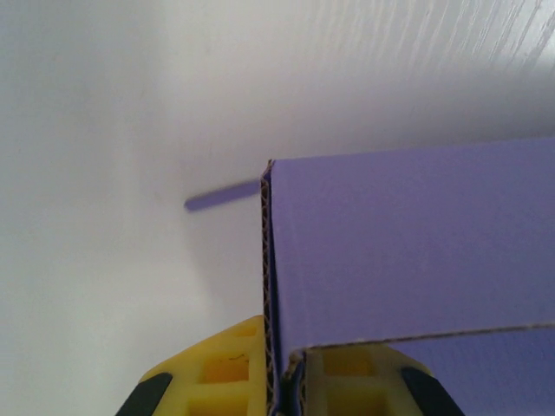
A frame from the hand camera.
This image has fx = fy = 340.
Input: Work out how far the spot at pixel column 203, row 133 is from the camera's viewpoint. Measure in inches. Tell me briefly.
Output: Maybe 5.0 inches.
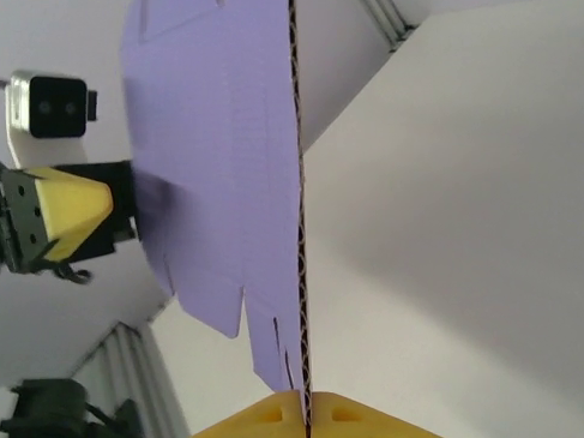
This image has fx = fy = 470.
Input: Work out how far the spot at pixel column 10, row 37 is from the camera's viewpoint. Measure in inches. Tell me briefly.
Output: Maybe 26.1 inches.
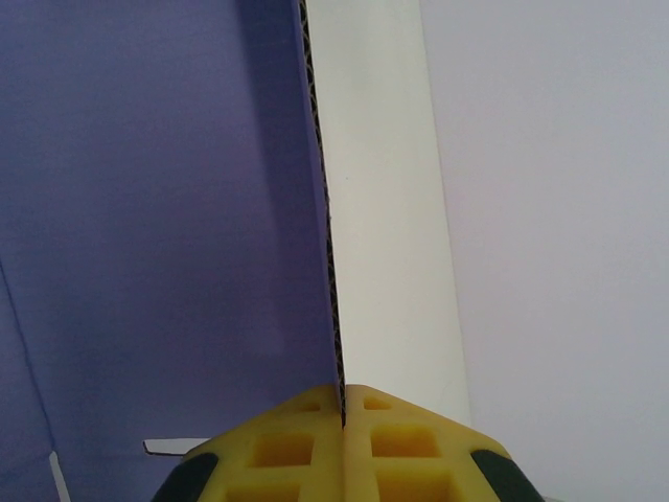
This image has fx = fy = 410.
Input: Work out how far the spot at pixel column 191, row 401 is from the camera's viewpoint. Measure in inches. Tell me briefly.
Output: Maybe 4.8 inches.
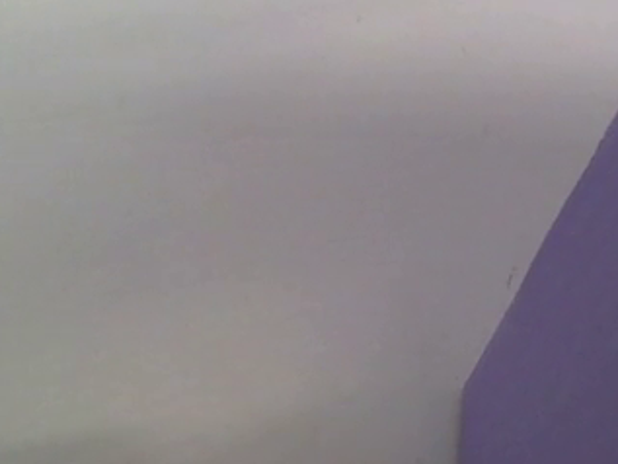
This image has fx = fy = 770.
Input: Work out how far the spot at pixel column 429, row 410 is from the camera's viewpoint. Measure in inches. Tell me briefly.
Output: Maybe 5.2 inches.
